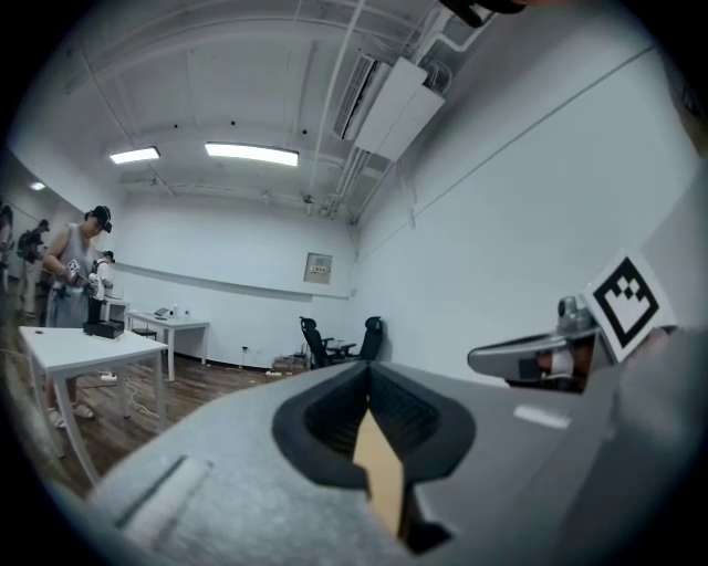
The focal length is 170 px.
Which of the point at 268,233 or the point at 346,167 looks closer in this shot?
the point at 346,167

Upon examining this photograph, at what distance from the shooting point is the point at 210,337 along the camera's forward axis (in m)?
2.219

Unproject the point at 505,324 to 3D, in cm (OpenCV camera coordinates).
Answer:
(72.1, 22.2, 67.3)

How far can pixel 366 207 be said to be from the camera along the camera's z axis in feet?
9.271

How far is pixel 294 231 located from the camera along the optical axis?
2958 mm

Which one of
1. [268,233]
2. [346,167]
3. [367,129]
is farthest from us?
[268,233]

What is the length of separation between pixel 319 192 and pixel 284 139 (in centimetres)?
108.1

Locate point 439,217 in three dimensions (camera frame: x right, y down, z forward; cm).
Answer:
(63.9, -51.8, 124.3)

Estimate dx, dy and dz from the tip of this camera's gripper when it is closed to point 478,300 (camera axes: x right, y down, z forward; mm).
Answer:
(669, 61, 739)

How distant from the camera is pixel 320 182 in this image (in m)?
2.548

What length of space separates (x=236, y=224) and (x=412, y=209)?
3.009 metres

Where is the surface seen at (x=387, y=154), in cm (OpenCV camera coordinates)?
(28.6, -137.2, 154.7)

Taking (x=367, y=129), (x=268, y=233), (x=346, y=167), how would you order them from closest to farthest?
(x=367, y=129), (x=346, y=167), (x=268, y=233)

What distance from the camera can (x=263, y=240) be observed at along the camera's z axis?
273.5cm

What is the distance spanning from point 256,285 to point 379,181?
102.32 inches

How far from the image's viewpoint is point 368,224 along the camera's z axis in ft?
9.355

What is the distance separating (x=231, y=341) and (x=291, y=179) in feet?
9.630

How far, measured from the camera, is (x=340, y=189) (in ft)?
8.139

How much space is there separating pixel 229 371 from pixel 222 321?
86.1cm

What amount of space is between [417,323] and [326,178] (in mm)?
2551

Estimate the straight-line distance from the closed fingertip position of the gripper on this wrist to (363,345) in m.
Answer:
1.971

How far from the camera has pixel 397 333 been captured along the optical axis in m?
1.578

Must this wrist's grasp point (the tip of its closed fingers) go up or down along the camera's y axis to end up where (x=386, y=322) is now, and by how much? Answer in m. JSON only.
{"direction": "down", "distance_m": 0.413}

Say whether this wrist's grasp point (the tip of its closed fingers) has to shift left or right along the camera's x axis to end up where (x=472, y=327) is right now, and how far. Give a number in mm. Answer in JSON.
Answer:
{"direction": "right", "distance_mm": 642}

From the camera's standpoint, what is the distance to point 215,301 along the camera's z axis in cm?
234.4

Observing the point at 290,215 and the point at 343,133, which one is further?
the point at 290,215

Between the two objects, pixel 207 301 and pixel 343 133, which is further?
pixel 207 301
